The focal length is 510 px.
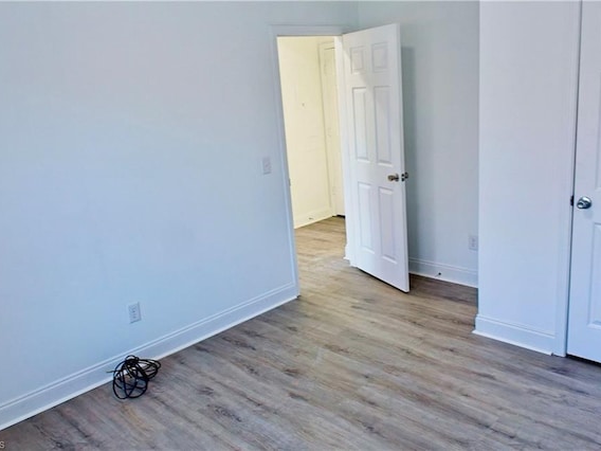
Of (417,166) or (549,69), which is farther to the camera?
(417,166)

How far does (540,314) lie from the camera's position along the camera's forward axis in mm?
2943

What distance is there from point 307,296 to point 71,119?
216 cm

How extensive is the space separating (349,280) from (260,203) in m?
1.12

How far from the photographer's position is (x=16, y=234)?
8.62 feet

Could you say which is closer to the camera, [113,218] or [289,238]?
[113,218]

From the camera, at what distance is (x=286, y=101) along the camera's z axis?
19.4 feet

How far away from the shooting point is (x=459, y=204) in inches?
155

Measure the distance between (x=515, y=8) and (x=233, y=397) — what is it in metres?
2.55

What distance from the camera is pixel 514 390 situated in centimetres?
263

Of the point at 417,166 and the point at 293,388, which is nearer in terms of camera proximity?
the point at 293,388

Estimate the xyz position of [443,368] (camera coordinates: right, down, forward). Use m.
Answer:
(0.80, 0.80, 2.87)

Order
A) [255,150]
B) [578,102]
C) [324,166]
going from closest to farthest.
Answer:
[578,102], [255,150], [324,166]

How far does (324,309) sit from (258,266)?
0.58 m

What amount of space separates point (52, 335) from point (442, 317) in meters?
2.44

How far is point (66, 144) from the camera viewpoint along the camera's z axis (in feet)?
8.98

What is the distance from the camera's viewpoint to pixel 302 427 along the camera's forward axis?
2.49 m

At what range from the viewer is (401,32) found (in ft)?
13.0

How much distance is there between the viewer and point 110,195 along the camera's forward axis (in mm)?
2943

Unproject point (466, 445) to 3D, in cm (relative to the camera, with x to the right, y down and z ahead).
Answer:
(73, 97, 226)

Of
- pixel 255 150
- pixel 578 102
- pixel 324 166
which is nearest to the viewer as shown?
pixel 578 102

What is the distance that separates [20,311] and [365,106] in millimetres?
2708

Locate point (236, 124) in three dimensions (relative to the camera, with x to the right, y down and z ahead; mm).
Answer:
(-435, -686, 3471)
